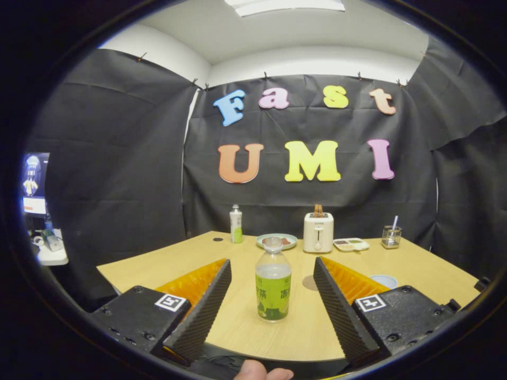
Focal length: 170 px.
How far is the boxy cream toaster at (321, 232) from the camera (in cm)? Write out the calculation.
True size ≈ 12.1 cm
Endpoints: (303, 232), (333, 232)
Apparent size = 333 - 303 = 30 px
Distance = focal length × true size / apparent size = 170 × 12.1 / 30 = 68.6 cm
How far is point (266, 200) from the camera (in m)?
1.011
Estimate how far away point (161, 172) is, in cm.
87.3
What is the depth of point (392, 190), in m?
0.899
